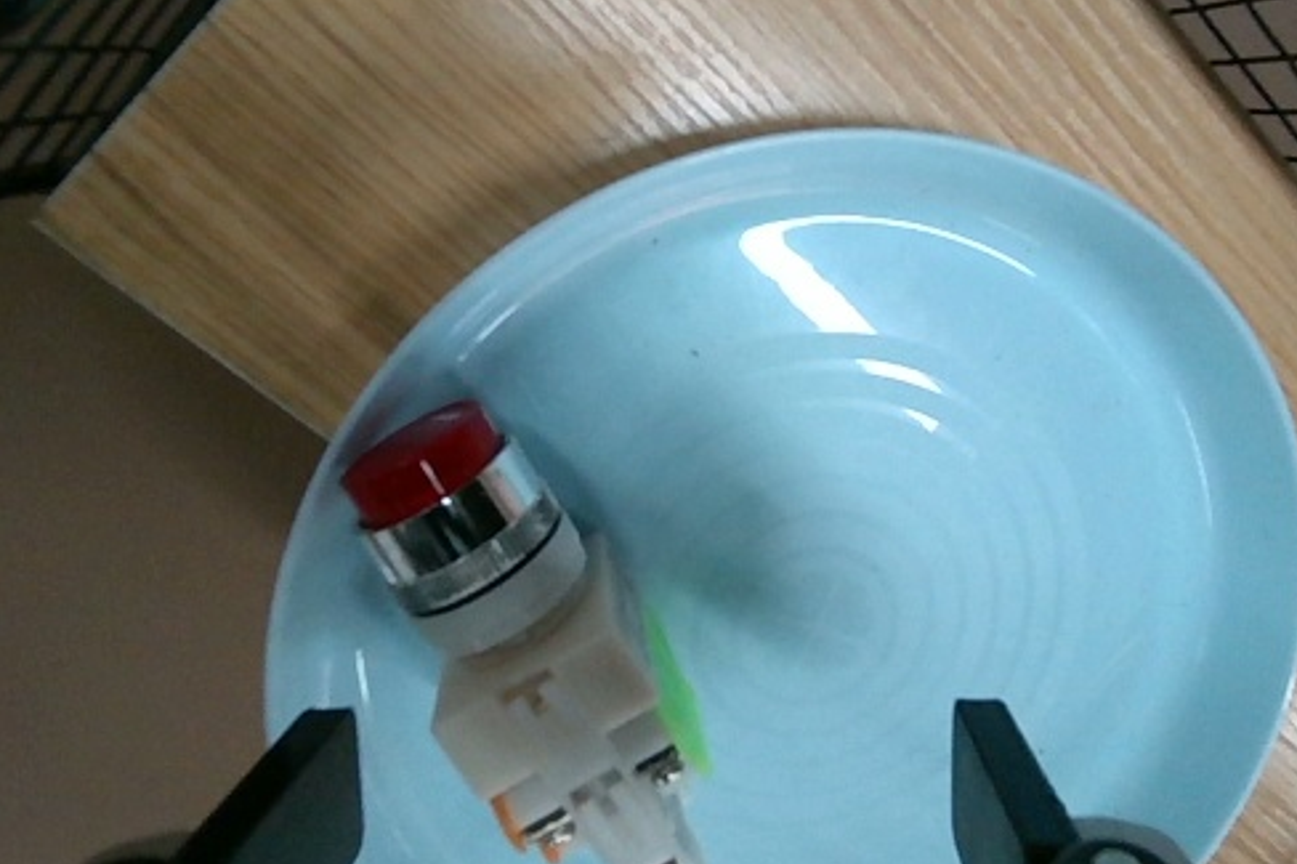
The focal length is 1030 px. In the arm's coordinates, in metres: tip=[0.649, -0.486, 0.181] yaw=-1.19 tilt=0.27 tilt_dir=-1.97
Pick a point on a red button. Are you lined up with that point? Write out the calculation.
Red button: at (519, 634)
Going straight down, the gripper lands at: (661, 728)
Gap right in the picture ≈ -0.020 m
Gap up in the picture ≈ 0.022 m
Picture right, in the arm's axes = (cos(yaw), sin(yaw)) = (cos(-1.19), sin(-1.19)) = (0.372, -0.928)
Picture up, in the arm's axes = (-sin(yaw), cos(yaw)) = (0.928, 0.372)
Move = gap right * picture right + gap up * picture up = -0.020 * (0.372, -0.928) + 0.022 * (0.928, 0.372) = (0.013, 0.027) m
Goal = tip + move = (0.649, -0.486) + (0.013, 0.027) = (0.662, -0.459) m
Distance to move = sqrt(0.013^2 + 0.027^2) = 0.030 m
Lined up (within 0.02 m)? 0.030 >= 0.02, so no
